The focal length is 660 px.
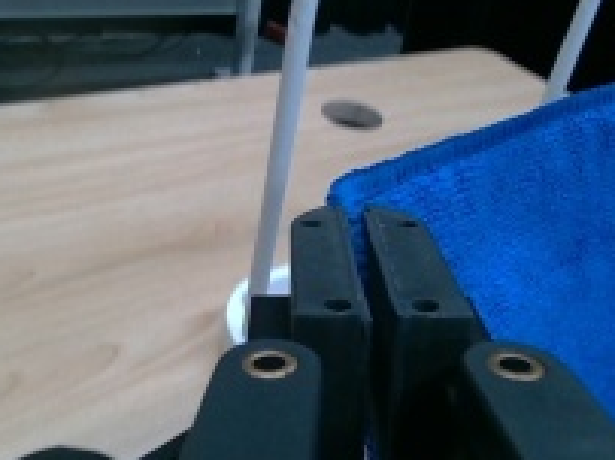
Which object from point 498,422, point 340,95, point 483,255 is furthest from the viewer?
point 340,95

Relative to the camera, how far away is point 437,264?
90 millimetres

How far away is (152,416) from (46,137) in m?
0.226

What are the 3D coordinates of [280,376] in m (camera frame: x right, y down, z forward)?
(-0.003, 0.015, 0.069)

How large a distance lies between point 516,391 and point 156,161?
374mm

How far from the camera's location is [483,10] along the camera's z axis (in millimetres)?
1477

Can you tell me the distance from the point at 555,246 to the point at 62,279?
240mm

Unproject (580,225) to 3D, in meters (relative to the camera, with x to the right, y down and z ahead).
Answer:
(0.068, -0.001, 0.166)

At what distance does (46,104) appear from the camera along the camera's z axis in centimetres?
44.8

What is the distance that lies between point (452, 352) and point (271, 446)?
2.8cm

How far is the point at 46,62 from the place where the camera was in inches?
73.65

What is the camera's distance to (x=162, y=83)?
6.242 ft

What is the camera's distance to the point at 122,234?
35.2cm

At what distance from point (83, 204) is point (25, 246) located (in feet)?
0.155

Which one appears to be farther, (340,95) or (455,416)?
(340,95)

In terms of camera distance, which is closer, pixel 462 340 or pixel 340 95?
pixel 462 340

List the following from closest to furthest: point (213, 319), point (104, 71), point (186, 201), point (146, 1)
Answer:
point (213, 319) → point (186, 201) → point (146, 1) → point (104, 71)

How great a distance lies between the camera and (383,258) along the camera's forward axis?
9.2 centimetres

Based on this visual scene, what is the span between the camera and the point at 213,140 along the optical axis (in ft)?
1.475

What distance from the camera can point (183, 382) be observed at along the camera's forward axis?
0.924ft

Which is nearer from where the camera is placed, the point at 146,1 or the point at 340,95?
the point at 340,95

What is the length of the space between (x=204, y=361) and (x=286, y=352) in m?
0.231

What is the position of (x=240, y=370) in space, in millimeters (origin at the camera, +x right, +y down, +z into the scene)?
(-7, 15, 69)
